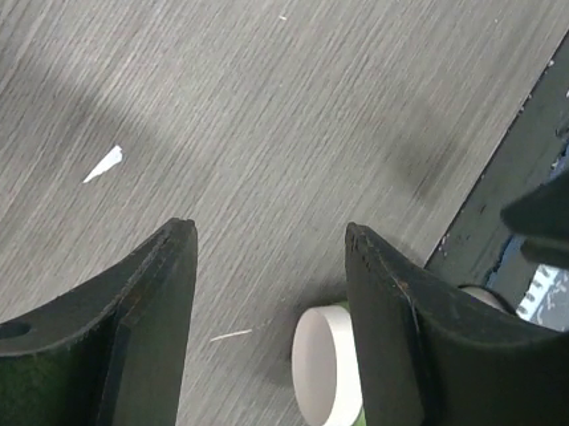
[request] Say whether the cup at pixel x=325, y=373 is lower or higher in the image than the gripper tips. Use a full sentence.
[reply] In the image, the cup at pixel x=325, y=373 appears lower than the gripper tips.
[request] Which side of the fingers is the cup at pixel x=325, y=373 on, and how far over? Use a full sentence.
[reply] Taken left-right from the claw, the cup at pixel x=325, y=373 is located 2.6 centimetres to the right.
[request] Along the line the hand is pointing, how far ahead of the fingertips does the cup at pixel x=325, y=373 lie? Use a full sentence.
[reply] To be level with the cup at pixel x=325, y=373, the gripper must still advance 0.5 centimetres.
